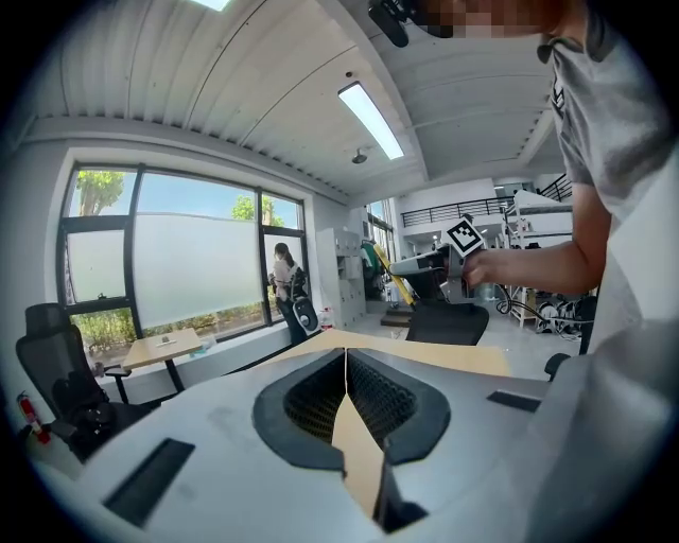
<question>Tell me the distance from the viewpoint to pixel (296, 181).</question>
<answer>2.490 metres from the camera.</answer>
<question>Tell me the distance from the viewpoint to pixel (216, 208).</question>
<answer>1.815 metres from the camera.</answer>
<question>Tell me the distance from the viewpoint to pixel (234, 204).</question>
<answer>2.025 metres from the camera.</answer>
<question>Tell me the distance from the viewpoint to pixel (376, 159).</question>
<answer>2.343 metres from the camera.</answer>
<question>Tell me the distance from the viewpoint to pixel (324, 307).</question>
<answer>2.904 metres from the camera.</answer>
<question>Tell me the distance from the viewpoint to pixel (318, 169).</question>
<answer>2.504 metres from the camera.</answer>
